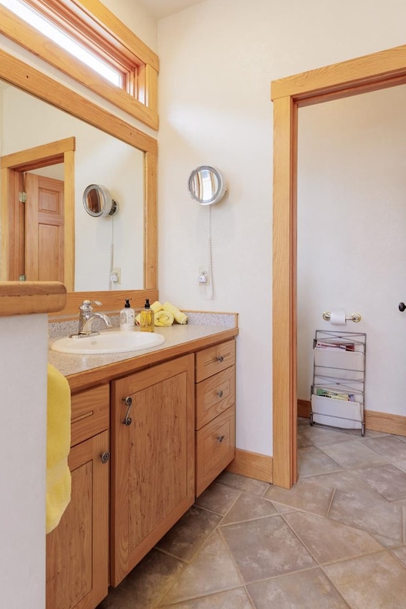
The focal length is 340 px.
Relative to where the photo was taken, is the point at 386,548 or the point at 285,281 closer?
the point at 386,548

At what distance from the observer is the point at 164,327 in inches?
75.7

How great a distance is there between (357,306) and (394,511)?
1445 millimetres

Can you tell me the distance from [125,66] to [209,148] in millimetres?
700

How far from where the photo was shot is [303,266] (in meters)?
2.81

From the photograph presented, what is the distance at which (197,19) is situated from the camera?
2.10 meters

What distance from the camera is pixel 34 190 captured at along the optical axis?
1.49 m

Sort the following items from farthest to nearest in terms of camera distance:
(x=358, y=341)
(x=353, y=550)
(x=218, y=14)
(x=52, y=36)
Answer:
(x=358, y=341)
(x=218, y=14)
(x=52, y=36)
(x=353, y=550)

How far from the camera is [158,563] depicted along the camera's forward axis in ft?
4.12

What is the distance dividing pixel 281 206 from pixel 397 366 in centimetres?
155

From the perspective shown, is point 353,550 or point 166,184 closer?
point 353,550

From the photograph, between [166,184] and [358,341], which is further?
[358,341]

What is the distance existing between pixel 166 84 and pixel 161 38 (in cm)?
29

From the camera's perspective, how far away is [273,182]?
1.82 meters

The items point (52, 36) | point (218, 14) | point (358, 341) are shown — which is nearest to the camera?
point (52, 36)

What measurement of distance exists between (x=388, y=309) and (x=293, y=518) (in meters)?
1.66

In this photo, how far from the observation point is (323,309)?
2729 mm

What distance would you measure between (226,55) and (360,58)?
29.4 inches

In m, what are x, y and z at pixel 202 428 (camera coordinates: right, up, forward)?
(0.00, -0.58, 1.55)

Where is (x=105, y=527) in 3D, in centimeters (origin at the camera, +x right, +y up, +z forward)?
(-30, -68, 101)

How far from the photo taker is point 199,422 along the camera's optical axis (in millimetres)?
1527

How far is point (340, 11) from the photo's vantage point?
1.71 m

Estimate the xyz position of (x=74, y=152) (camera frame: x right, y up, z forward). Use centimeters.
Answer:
(-61, 72, 167)
